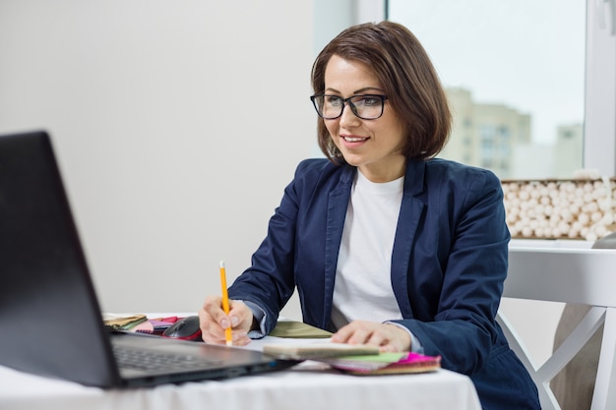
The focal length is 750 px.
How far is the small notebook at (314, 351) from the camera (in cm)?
81.7
